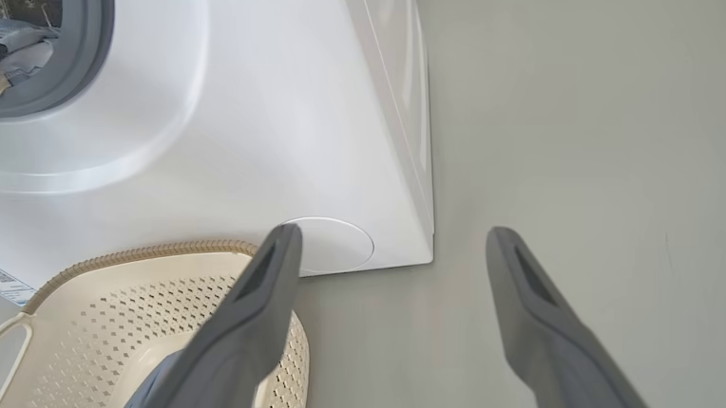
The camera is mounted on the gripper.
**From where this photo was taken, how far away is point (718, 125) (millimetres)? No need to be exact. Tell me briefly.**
From where the picture was taken, point (718, 125) is about 501mm away.

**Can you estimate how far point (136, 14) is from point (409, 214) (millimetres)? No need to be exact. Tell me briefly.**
Taking depth into account, point (409, 214) and point (136, 14) are 261mm apart.

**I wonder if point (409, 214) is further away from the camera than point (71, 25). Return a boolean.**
true

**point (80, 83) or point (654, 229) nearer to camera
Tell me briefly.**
Checking point (80, 83) against point (654, 229), the one with less depth is point (80, 83).

